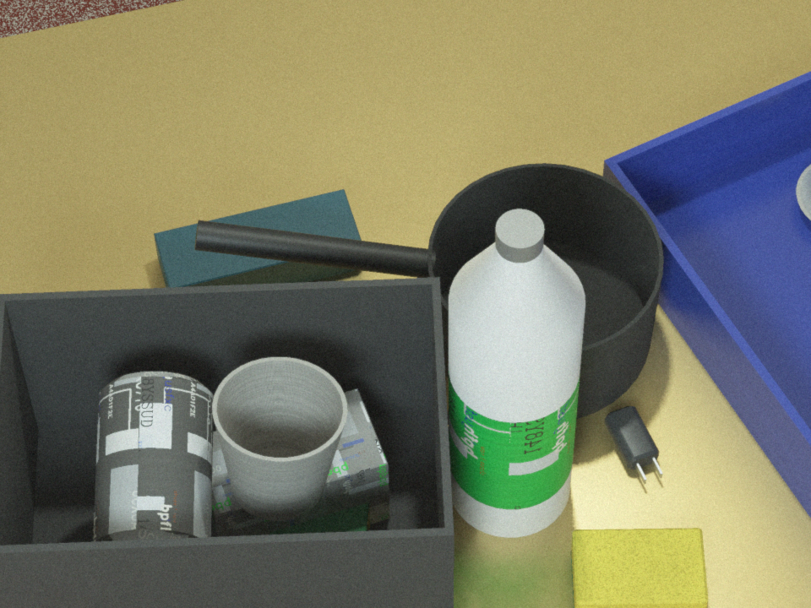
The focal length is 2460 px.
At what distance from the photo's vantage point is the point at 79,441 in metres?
1.794

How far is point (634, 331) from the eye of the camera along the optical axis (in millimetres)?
1746

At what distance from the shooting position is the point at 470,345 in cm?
156.7

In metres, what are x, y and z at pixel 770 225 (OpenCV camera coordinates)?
(0.281, -0.061, 1.897)

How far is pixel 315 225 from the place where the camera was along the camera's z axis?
6.117 ft

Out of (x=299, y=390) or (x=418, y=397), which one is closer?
(x=299, y=390)

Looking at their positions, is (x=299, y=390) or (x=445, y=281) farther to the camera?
(x=445, y=281)

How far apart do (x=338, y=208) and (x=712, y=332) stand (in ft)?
0.995

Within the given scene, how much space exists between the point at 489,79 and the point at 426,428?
13.24 inches

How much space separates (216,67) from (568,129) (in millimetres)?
291

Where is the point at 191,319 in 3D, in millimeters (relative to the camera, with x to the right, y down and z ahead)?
(-147, 11, 1690)

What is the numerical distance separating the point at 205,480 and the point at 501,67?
515mm

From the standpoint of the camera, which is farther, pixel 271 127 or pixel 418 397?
pixel 271 127

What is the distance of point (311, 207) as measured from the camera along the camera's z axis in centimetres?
187.5

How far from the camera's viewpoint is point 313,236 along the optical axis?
5.789 ft

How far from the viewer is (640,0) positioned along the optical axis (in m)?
2.033

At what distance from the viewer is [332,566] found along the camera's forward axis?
5.193 feet
